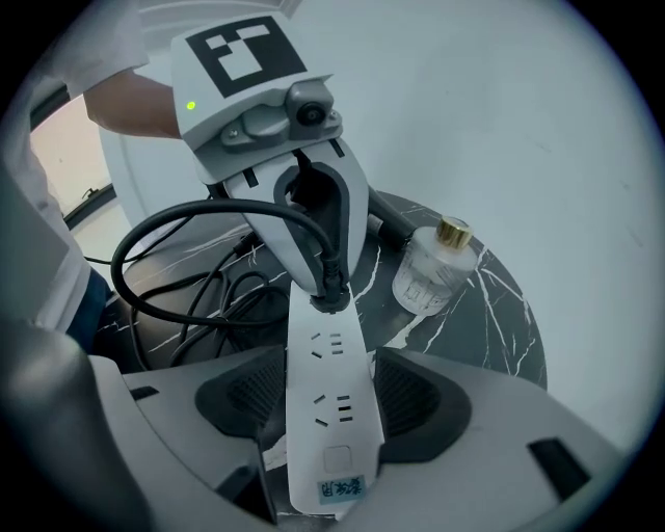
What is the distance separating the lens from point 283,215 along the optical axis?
79mm

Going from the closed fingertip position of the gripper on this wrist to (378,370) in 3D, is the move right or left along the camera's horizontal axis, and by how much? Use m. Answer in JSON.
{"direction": "right", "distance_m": 0.034}

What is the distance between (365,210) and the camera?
112mm

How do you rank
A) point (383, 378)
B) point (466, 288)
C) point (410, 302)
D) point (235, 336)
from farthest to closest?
point (466, 288) → point (410, 302) → point (235, 336) → point (383, 378)

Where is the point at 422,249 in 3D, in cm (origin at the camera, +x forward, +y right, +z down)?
(12.1, 7.7, -1.7)

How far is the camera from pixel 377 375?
77mm

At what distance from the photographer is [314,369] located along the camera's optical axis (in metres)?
0.089

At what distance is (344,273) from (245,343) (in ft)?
0.349

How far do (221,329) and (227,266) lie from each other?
0.117 meters

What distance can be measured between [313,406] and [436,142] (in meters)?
0.588

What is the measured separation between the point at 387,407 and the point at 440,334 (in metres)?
0.113

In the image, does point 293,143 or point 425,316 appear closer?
point 293,143

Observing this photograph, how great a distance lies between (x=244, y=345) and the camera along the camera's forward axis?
0.393 ft

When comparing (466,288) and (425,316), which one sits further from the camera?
(466,288)

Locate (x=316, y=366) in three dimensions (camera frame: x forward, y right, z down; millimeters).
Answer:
(90, -10, 62)

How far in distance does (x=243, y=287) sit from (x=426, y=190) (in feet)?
1.692

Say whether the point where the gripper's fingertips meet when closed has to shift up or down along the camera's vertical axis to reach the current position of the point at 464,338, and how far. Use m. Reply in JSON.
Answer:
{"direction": "down", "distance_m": 0.022}

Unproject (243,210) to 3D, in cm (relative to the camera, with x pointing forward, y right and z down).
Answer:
(6.7, -4.3, -2.9)

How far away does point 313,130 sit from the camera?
7.9 cm

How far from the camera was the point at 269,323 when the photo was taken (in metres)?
0.133

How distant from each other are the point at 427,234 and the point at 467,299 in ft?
0.401

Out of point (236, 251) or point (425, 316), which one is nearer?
point (425, 316)

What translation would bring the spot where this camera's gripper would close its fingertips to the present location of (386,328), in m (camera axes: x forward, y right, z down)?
(0.035, 0.060, 0.005)

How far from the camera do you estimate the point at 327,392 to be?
7.9 cm

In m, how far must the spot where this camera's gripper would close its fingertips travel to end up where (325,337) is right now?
0.011

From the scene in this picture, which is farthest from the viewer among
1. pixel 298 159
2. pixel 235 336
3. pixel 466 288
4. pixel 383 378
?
pixel 466 288

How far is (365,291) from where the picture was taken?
174 mm
